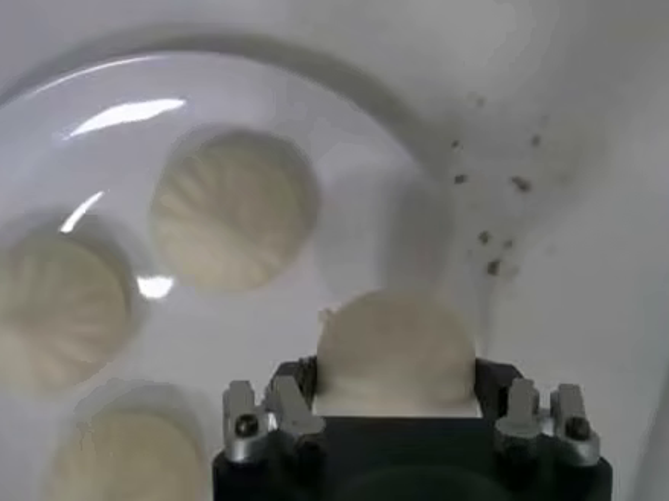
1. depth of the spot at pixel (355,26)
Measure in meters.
0.306 meters.
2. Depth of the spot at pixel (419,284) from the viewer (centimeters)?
30.8 centimeters.
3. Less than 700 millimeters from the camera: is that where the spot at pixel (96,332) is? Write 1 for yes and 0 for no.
1
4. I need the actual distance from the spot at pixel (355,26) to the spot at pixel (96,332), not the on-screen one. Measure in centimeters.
23.5 centimeters.
